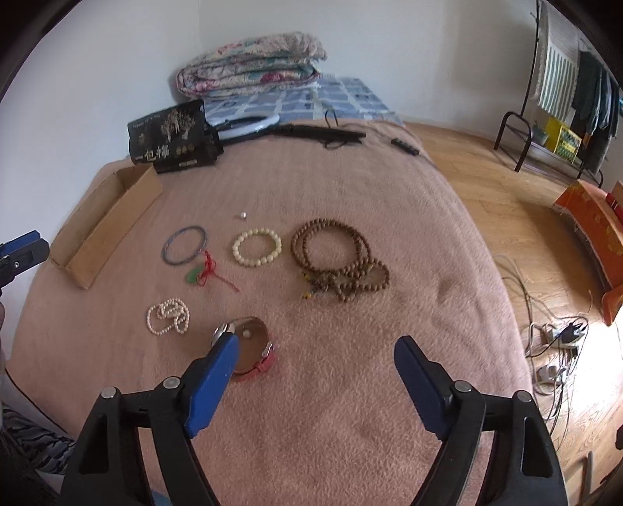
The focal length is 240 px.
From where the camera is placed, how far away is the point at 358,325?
23.0cm

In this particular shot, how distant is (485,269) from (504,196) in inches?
42.03

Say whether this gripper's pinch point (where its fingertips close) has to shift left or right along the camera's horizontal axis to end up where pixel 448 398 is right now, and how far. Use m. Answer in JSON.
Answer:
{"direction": "right", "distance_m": 0.044}

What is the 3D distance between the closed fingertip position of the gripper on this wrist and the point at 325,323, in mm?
107

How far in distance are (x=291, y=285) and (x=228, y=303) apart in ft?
0.239

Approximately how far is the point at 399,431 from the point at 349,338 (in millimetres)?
104

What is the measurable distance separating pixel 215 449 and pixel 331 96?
112.6 cm

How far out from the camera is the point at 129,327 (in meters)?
0.231

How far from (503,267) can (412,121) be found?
137.3 centimetres

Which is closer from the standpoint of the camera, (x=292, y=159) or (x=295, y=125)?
(x=292, y=159)

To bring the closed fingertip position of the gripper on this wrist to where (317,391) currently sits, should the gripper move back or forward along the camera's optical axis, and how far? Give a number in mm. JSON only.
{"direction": "forward", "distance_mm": 66}

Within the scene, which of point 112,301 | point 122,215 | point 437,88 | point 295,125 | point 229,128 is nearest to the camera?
point 112,301

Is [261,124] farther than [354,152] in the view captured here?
Yes

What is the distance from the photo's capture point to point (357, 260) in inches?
10.66

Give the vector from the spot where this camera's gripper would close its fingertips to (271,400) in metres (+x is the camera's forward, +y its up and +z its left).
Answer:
(0.062, -0.081, 0.039)

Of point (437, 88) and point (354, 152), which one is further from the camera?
point (437, 88)

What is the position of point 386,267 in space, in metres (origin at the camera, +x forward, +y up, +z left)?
(0.263, 0.003, -0.083)

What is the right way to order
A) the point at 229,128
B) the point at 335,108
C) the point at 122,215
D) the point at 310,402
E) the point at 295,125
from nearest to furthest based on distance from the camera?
1. the point at 310,402
2. the point at 122,215
3. the point at 295,125
4. the point at 229,128
5. the point at 335,108

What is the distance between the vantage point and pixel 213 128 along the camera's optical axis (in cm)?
41.9

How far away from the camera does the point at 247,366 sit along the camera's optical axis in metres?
0.204

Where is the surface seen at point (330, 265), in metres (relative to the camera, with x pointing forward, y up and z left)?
(0.274, 0.005, -0.019)

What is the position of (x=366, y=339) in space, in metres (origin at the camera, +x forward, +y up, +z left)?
(0.221, -0.067, -0.051)

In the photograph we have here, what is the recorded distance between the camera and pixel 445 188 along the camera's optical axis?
378 millimetres

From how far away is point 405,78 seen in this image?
1169 millimetres

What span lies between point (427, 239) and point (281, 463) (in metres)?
0.309

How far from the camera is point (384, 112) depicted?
2.173ft

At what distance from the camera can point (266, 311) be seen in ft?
0.801
